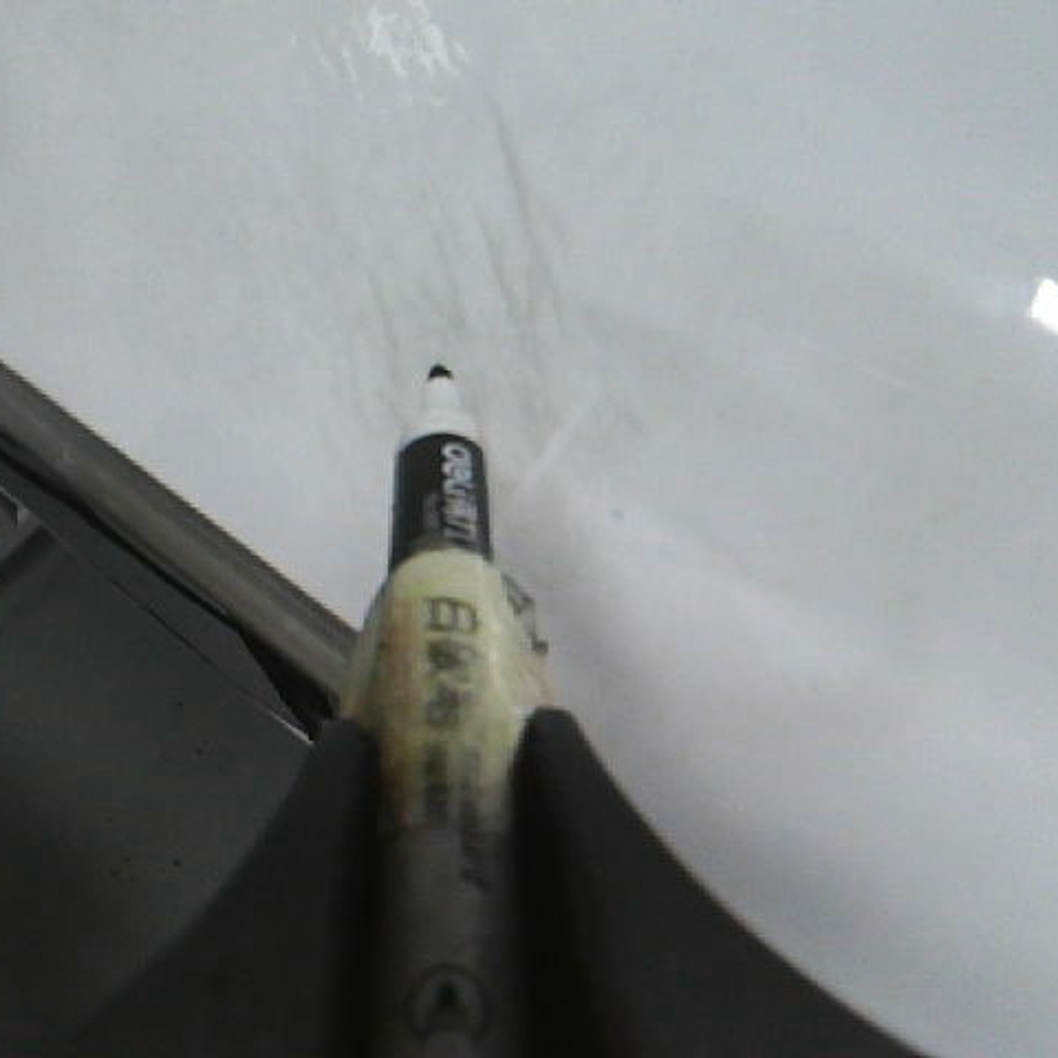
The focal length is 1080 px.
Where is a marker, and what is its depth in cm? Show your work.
Location: (446, 682)
Endpoints: (342, 711), (530, 711)
Apparent size = 530 - 342 = 188 px
Real size ≈ 2.1 cm
Distance = focal length × real size / apparent size = 1080 × 2.1 / 188 = 12.1 cm
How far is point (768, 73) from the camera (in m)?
0.200
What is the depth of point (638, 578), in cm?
23.8
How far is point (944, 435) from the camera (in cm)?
19.6
